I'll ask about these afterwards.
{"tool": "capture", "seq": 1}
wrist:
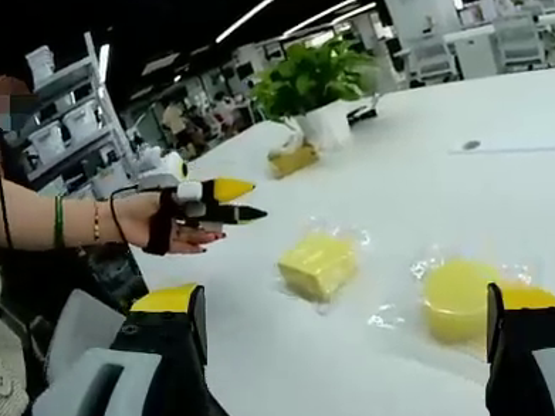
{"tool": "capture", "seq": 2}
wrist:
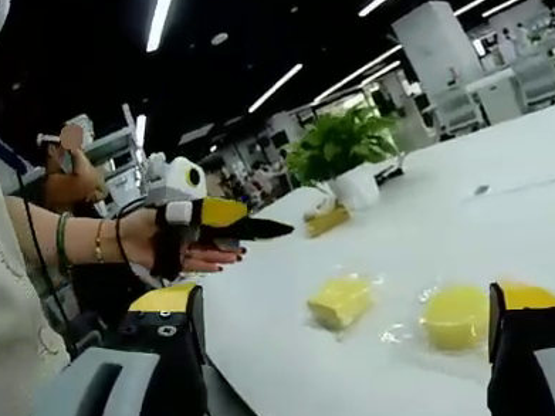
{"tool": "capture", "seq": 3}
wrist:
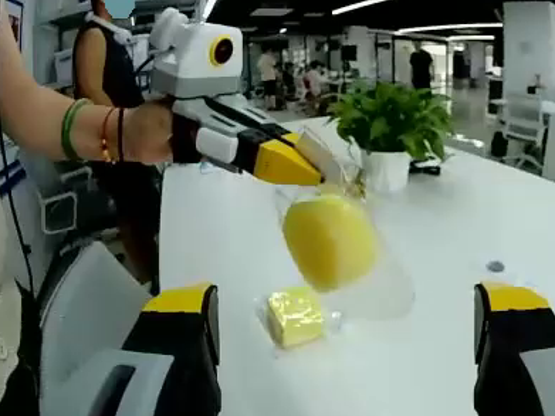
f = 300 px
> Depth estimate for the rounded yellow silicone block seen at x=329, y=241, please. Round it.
0.2 m
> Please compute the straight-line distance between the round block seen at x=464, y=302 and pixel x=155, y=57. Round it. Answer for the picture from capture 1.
6.0 m
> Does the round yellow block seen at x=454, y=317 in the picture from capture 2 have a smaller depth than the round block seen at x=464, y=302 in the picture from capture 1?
nope
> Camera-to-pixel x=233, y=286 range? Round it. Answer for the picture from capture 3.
0.6 m
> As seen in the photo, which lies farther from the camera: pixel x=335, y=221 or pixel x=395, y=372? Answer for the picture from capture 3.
pixel x=395, y=372
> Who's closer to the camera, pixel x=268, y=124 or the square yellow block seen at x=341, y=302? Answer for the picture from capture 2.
the square yellow block seen at x=341, y=302
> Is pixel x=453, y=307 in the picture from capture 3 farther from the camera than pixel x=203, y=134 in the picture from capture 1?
nope
